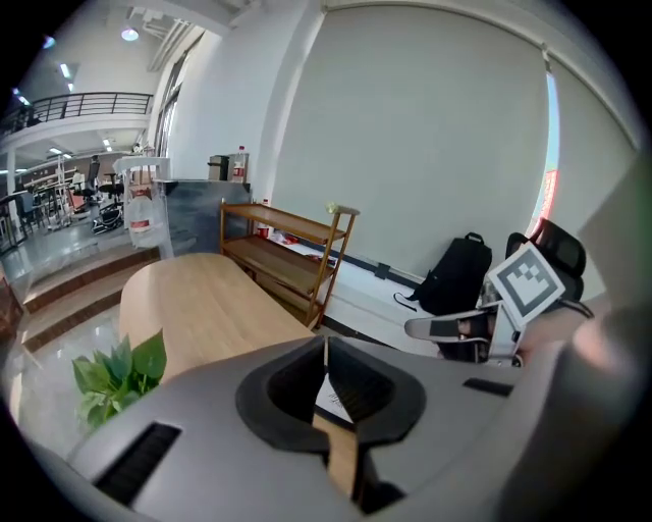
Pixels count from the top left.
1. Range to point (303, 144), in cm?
91.5cm
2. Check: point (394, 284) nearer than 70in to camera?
yes
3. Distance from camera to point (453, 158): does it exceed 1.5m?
no
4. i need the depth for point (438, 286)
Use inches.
29.6in
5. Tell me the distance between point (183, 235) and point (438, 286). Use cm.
142.9cm
